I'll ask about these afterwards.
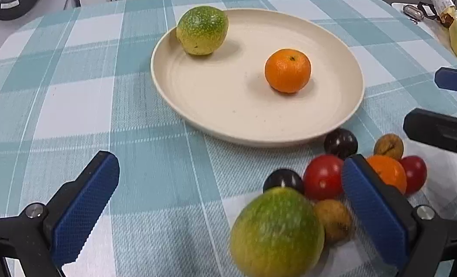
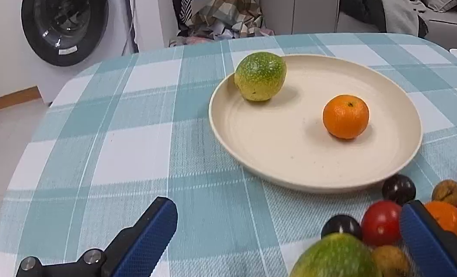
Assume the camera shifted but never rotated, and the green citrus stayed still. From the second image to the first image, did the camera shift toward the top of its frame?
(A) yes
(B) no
B
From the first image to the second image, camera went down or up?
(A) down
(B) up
B
